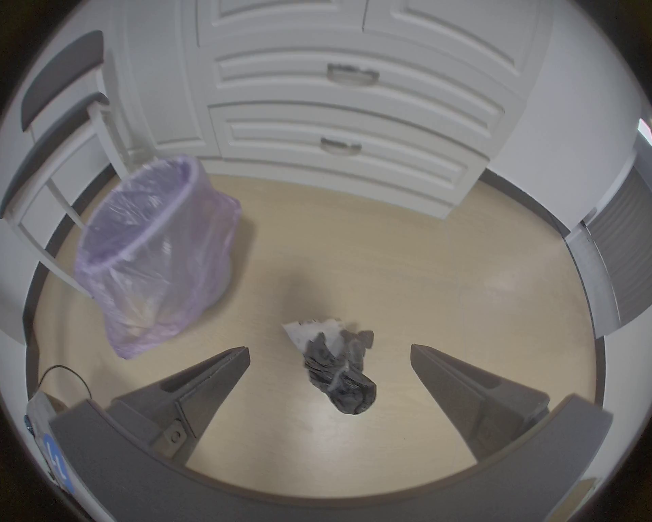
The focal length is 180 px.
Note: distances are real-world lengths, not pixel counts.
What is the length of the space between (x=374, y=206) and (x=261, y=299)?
0.428m

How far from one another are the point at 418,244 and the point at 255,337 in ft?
1.574

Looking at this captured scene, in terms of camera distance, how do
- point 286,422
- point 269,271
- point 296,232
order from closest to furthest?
point 286,422 < point 269,271 < point 296,232

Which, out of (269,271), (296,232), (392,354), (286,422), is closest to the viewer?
(286,422)

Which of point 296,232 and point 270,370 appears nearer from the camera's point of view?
point 270,370

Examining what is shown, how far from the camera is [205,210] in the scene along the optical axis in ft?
0.716

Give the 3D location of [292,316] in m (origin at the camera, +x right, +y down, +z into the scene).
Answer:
(-0.070, 0.112, 0.346)

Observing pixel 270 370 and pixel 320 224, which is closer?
pixel 270 370

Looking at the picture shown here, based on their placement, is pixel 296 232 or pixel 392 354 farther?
pixel 296 232

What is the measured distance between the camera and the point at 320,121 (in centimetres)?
36.8

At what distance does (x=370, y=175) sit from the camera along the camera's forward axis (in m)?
0.477

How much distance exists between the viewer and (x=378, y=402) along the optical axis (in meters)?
0.268

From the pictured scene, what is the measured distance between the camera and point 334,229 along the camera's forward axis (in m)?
0.475

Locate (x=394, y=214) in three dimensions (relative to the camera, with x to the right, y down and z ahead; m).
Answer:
(0.215, -0.146, 0.530)

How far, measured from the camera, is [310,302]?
1.195ft

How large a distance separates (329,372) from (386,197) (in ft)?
1.728

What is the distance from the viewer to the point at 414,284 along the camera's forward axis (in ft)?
1.337

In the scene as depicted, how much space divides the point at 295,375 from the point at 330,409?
0.088 m

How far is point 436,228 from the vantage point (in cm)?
52.2

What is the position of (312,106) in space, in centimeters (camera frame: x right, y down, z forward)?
(-3.5, -36.9, 33.9)

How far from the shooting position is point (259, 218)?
47.5cm

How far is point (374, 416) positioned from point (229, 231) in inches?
16.72

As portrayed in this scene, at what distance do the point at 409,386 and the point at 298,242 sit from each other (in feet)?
1.340
